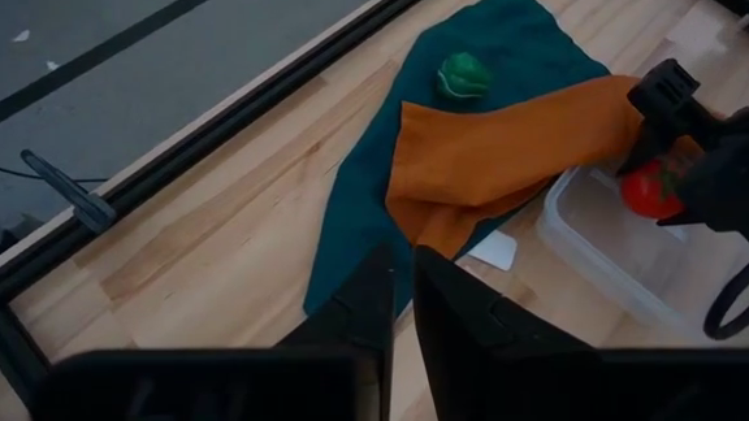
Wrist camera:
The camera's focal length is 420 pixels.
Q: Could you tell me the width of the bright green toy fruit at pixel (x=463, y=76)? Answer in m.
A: 0.056 m
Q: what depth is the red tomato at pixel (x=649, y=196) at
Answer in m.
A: 0.380 m
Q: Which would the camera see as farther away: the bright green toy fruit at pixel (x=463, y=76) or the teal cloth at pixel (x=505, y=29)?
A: The teal cloth
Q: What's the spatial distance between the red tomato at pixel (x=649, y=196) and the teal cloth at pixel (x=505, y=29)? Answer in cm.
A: 25.7 cm
